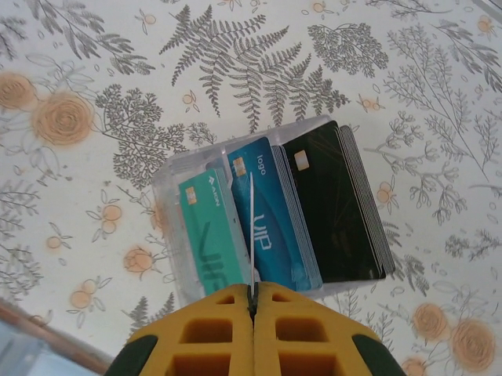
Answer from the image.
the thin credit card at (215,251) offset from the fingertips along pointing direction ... 8 centimetres
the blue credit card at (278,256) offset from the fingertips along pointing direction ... 8 centimetres
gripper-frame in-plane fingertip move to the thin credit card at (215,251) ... left 2 centimetres, down 5 centimetres
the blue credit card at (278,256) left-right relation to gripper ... right
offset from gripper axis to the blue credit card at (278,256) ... right 1 centimetre, down 4 centimetres
